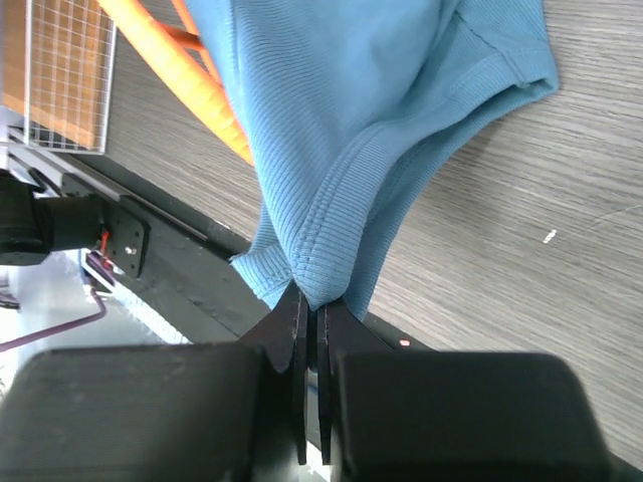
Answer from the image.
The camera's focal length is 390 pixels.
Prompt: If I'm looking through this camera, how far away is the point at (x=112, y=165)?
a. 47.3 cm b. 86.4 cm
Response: a

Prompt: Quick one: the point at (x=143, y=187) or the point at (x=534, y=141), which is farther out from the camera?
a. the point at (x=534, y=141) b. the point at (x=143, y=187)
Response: b

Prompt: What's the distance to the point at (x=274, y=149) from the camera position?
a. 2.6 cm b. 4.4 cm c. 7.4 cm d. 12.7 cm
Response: d

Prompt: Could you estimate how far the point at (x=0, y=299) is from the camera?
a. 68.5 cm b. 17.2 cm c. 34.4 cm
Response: a

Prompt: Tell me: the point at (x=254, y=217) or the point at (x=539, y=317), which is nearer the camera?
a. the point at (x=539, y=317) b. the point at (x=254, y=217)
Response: a

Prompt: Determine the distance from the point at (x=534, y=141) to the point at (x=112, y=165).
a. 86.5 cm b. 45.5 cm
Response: b

